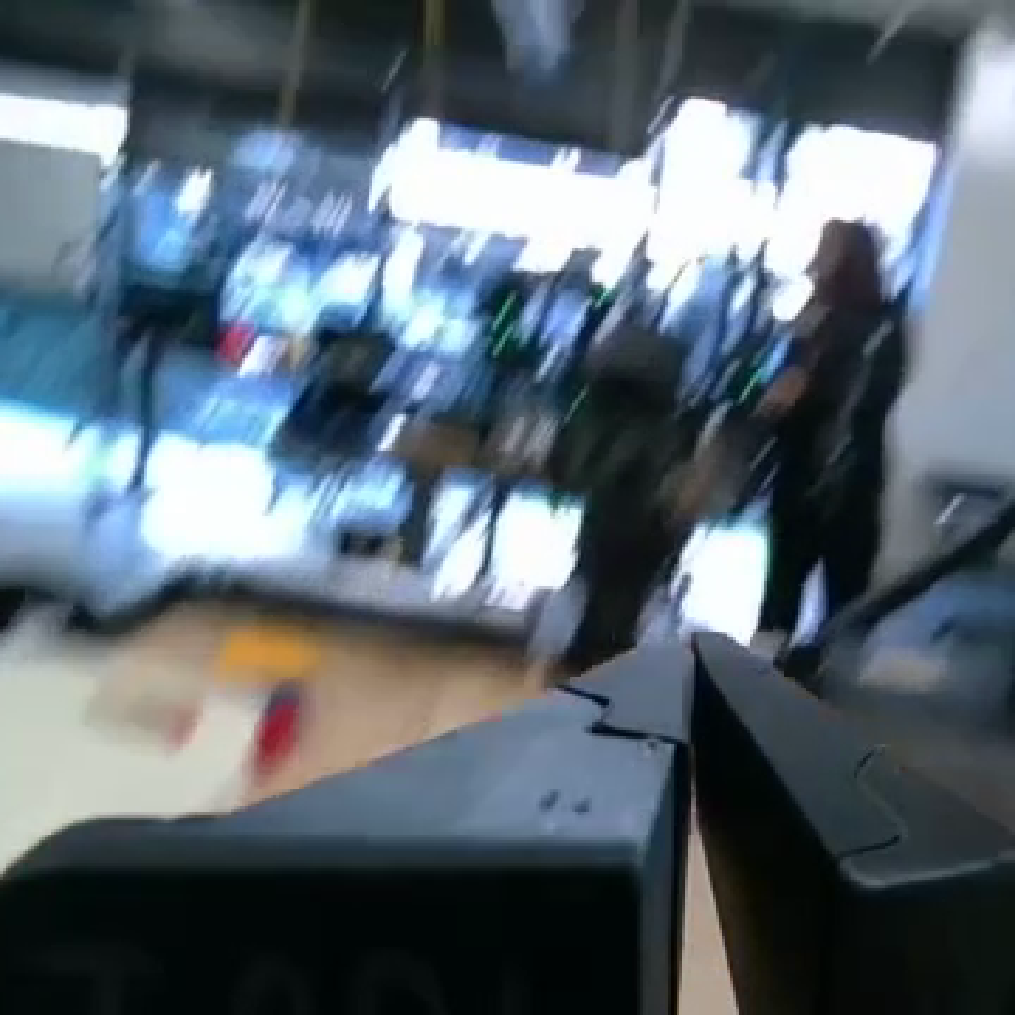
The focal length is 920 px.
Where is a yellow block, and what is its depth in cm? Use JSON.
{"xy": [269, 652], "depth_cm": 65.2}
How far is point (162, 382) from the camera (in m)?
4.00
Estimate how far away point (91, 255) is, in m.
3.99
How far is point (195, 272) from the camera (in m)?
4.00
